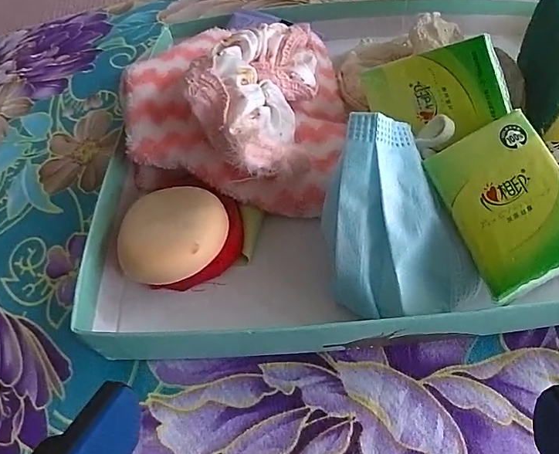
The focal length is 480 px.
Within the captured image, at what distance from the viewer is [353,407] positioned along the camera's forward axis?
0.572 feet

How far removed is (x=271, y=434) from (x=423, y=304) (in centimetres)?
7.7

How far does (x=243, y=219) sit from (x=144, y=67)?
0.092 meters

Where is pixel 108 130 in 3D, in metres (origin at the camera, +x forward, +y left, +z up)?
(0.294, 0.113, 0.064)

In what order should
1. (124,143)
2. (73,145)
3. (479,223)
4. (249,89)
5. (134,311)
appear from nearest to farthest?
(479,223), (249,89), (134,311), (124,143), (73,145)

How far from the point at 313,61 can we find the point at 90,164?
0.489 ft

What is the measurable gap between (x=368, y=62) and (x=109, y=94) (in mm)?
184

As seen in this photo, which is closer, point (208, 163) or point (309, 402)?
point (309, 402)

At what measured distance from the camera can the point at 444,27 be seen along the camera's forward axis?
23.2 cm

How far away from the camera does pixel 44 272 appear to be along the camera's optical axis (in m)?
0.233

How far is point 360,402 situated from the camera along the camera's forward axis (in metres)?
0.175

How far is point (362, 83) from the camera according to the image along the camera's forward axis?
0.214 meters

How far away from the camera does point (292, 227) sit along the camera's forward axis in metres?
0.223

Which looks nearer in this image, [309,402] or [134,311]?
[309,402]

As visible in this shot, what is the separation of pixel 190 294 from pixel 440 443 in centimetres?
12.5

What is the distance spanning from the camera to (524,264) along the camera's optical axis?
0.487 ft

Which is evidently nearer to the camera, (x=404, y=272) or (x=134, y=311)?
(x=404, y=272)

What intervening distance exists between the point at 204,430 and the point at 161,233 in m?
0.082

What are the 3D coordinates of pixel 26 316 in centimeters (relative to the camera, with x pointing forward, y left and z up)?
(21.9, 13.3, -4.4)

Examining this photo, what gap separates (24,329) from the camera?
8.46 inches

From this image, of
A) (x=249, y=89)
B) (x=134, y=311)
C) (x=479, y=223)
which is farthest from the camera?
(x=134, y=311)

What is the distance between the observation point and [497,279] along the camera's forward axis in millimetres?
152

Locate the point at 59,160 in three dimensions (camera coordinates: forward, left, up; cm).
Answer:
(28.5, 14.4, 4.4)
